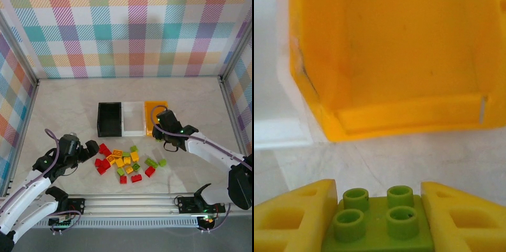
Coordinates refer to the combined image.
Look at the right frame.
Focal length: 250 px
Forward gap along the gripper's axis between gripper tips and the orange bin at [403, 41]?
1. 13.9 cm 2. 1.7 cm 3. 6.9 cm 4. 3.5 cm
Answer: 1
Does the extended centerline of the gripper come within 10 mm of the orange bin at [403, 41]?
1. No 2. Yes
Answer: 1
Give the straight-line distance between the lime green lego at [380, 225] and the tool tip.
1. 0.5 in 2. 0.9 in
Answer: 2
